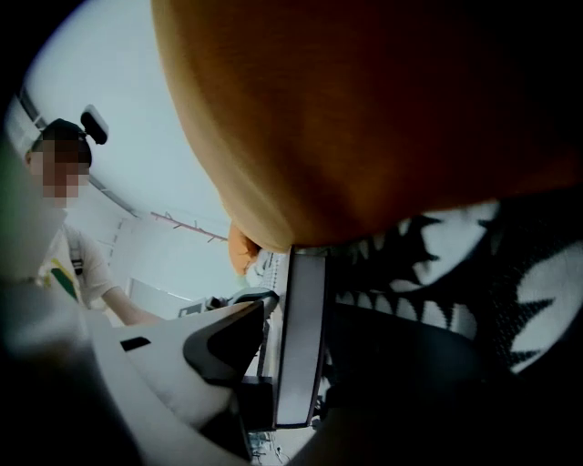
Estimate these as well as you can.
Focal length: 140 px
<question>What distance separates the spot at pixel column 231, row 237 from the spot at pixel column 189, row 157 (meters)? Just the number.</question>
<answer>0.57</answer>
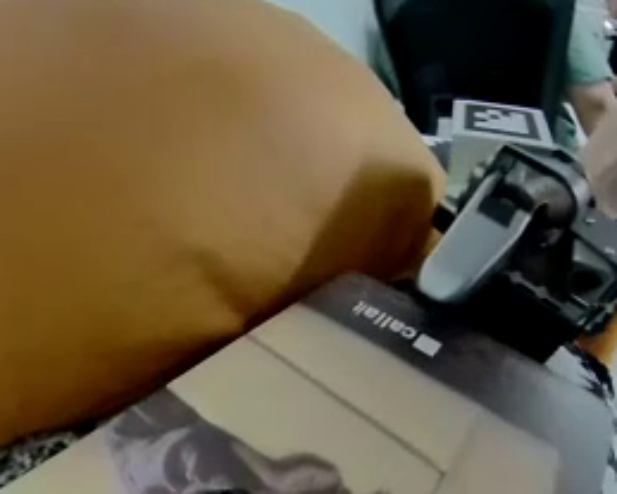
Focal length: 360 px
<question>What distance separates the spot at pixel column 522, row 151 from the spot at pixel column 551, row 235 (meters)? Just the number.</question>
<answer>0.06</answer>
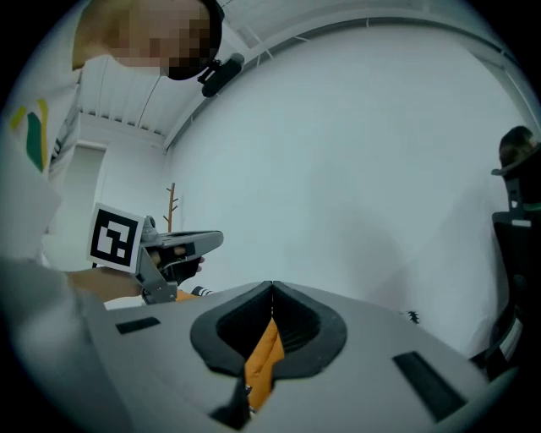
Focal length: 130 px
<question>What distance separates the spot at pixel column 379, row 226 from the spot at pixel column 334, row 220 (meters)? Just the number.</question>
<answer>0.19</answer>
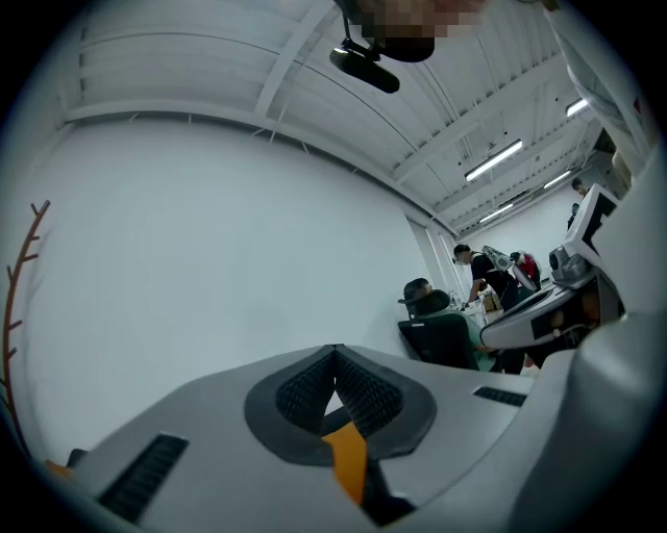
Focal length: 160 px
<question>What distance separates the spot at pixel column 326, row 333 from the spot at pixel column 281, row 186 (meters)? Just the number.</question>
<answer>1.04</answer>
